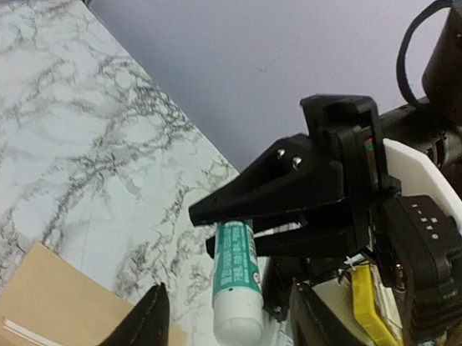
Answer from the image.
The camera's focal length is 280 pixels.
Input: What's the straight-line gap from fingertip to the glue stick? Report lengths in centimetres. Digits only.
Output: 0.3
